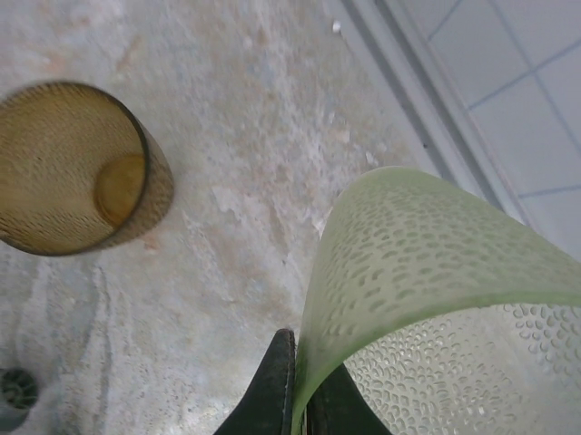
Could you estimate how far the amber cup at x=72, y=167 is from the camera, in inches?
about 7.7 inches
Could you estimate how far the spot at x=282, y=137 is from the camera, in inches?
about 9.0 inches
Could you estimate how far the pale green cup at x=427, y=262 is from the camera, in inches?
about 2.7 inches
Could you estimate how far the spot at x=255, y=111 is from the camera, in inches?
about 9.0 inches
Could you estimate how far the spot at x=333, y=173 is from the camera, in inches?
about 9.0 inches
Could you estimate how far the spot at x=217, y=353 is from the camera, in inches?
about 8.6 inches
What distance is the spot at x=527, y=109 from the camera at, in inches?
about 8.8 inches
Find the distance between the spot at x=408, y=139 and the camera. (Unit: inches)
about 9.2 inches
